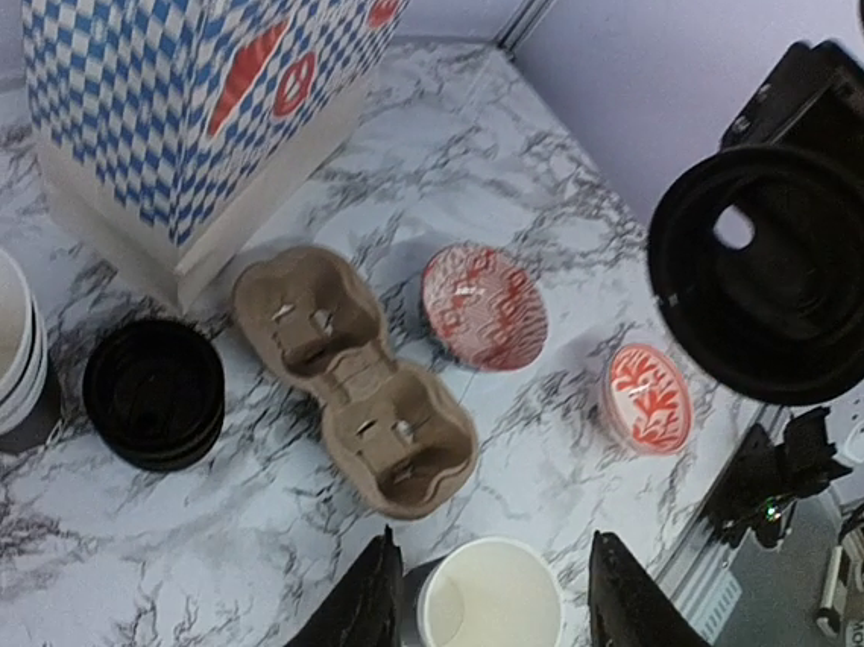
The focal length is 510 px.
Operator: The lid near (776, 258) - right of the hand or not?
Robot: Yes
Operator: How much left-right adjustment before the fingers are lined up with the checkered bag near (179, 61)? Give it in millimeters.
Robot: Probably 131 mm to the left.
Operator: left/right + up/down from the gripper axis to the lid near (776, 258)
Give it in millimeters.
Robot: You'd move 97 mm to the right and 32 mm up.
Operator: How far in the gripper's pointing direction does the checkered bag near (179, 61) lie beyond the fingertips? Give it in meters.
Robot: Around 0.133 m forward.
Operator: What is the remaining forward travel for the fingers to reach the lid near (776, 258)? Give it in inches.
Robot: Still 3.4 in.
